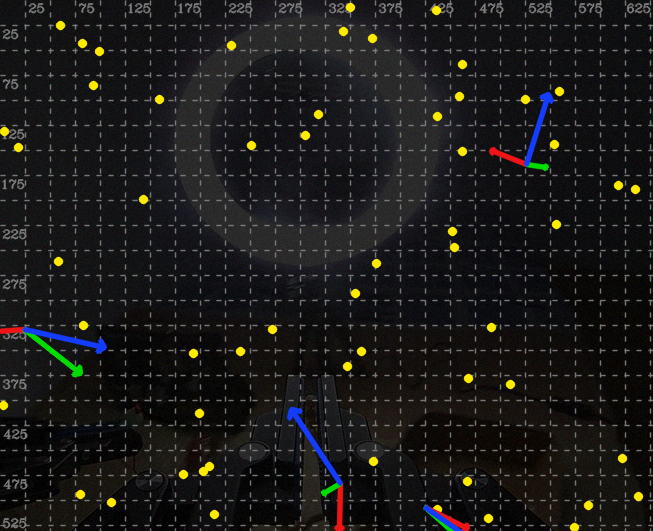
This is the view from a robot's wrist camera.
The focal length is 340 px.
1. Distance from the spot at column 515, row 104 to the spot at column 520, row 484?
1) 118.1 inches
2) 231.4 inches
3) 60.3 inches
3)
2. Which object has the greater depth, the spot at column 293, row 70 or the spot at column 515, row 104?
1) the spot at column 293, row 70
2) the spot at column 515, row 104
2)
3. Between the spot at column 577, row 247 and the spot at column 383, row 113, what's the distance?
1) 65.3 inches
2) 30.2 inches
1)
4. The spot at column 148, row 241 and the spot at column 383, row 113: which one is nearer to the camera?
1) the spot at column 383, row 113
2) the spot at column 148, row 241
1)
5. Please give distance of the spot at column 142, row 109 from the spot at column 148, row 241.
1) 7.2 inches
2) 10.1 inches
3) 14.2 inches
3)
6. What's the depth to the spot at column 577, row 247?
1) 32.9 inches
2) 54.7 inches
2)
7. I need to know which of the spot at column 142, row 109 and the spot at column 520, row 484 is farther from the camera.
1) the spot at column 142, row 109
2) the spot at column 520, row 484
1)
